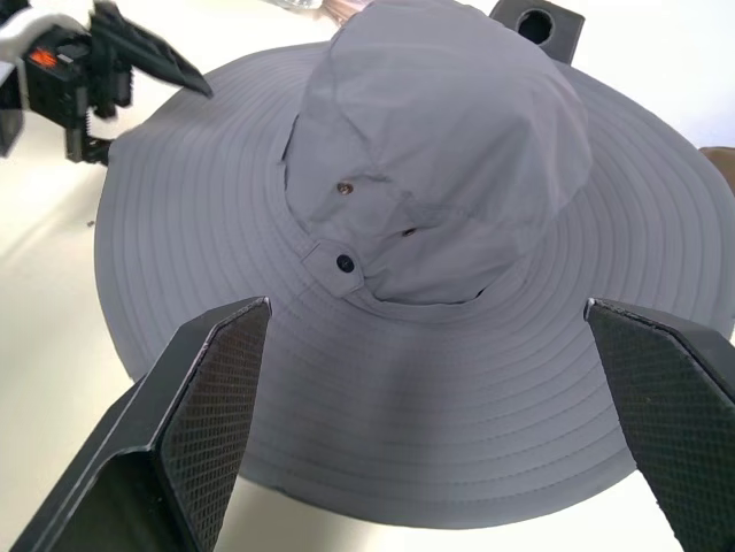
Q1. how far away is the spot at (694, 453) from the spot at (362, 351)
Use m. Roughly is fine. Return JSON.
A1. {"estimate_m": 0.13}

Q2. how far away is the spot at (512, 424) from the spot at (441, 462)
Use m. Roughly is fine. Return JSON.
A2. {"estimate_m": 0.03}

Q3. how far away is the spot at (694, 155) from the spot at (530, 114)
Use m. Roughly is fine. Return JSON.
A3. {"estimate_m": 0.16}

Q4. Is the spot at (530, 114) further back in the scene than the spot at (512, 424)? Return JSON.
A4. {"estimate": false}

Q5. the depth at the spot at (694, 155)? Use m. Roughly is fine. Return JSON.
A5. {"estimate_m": 0.24}

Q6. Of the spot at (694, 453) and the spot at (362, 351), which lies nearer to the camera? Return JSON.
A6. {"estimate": "spot at (694, 453)"}

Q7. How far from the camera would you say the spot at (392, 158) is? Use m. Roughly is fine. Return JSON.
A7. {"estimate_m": 0.16}

